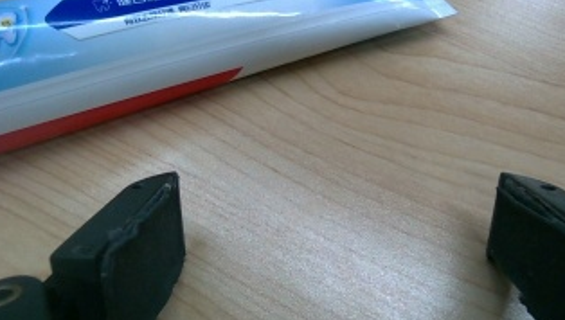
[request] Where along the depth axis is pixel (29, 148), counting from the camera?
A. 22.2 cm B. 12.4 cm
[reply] B
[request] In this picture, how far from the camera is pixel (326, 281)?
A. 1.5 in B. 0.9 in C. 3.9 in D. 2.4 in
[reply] C
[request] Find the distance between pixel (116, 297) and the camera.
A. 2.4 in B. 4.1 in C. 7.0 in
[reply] A
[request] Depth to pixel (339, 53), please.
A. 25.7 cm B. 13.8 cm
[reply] B
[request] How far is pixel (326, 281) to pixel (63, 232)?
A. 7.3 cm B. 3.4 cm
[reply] A
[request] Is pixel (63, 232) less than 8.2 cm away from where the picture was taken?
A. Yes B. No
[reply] B
